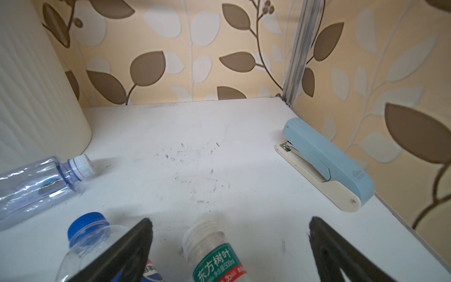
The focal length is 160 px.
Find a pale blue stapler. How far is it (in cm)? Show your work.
Position in the image: (315, 157)
Edge pixels: (309, 181), (338, 149)
Apparent span = sqrt((338 - 309)^2 + (181 - 149)^2) = 43 px
Real span: about 6.3 cm
Depth = focal length * real span / apparent span = 160 * 6.3 / 43 = 23.4 cm
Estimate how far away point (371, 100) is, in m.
0.306
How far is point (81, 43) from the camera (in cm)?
37.1
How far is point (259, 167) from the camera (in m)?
0.282
